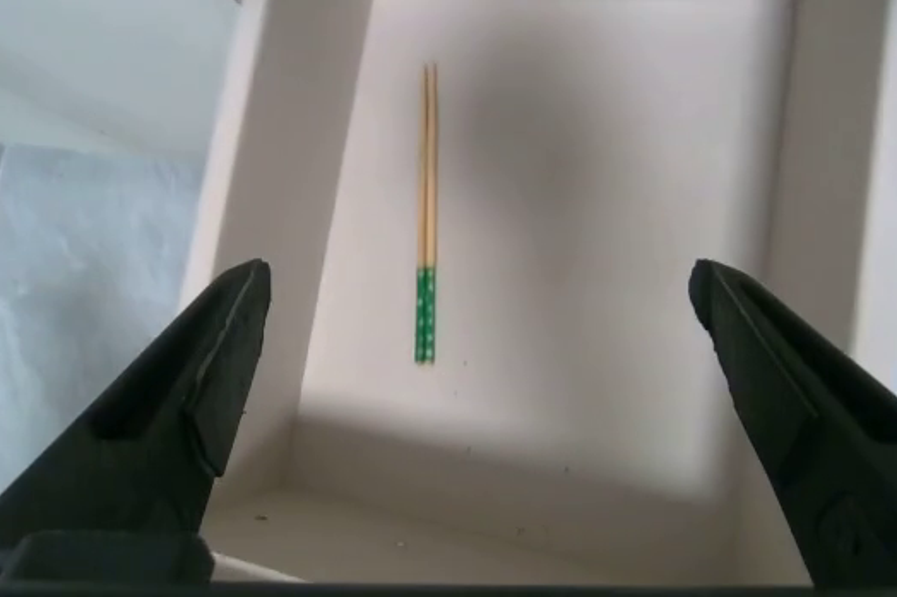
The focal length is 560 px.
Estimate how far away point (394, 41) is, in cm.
45.6
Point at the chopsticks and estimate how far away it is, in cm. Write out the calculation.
Pixel: (425, 204)
Edge pixels: (424, 363), (429, 65)
Apparent size = √((429 - 424)² + (363 - 65)²) = 298 px
Real size ≈ 23.8 cm
Depth = focal length · real size / apparent size = 560 · 23.8 / 298 = 44.7 cm
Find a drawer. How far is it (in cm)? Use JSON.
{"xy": [278, 204], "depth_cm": 40.3}
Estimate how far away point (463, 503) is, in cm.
42.1
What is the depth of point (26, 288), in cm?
98.6
